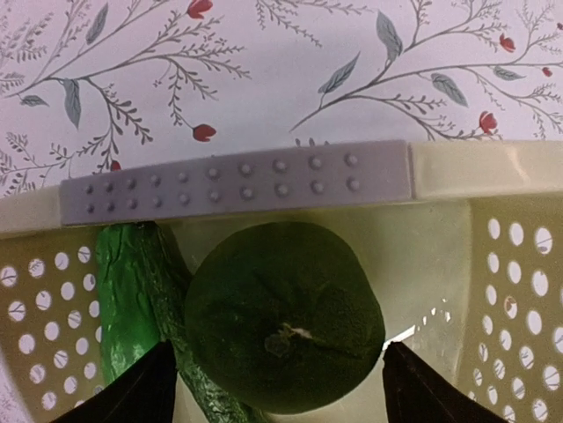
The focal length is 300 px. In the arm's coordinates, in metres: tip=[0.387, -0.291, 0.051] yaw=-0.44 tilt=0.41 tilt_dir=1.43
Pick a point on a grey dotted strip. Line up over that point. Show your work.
Grey dotted strip: pixel (238, 181)
Going straight down, the gripper lands at: (279, 359)
Gap right in the image ≈ -0.002 m
Gap up in the image ≈ 0.059 m
Image right, in the arm's axes = (cos(yaw), sin(yaw)) = (cos(-0.44), sin(-0.44)) = (0.905, -0.426)
Image up, in the arm's axes = (-sin(yaw), cos(yaw)) = (0.426, 0.905)
Move = gap right * image right + gap up * image up = -0.002 * (0.905, -0.426) + 0.059 * (0.426, 0.905) = (0.023, 0.054) m
Goal = tip + move = (0.387, -0.291) + (0.023, 0.054) = (0.410, -0.237) m
Distance to move = sqrt(0.023^2 + 0.054^2) = 0.059 m
Lined up already (within 0.02 m)? 0.059 >= 0.02, so no
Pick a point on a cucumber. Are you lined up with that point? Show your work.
Cucumber: pixel (133, 308)
Going straight down, the gripper lands at: (279, 359)
Gap right in the image ≈ -0.073 m
Gap up in the image ≈ 0.002 m
Image right, in the arm's axes = (cos(yaw), sin(yaw)) = (cos(-0.44), sin(-0.44)) = (0.905, -0.426)
Image up, in the arm's axes = (-sin(yaw), cos(yaw)) = (0.426, 0.905)
Move = gap right * image right + gap up * image up = -0.073 * (0.905, -0.426) + 0.002 * (0.426, 0.905) = (-0.065, 0.033) m
Goal = tip + move = (0.387, -0.291) + (-0.065, 0.033) = (0.322, -0.258) m
Distance to move = sqrt((-0.065)^2 + 0.033^2) = 0.073 m
Lined up (within 0.02 m)? 0.073 >= 0.02, so no
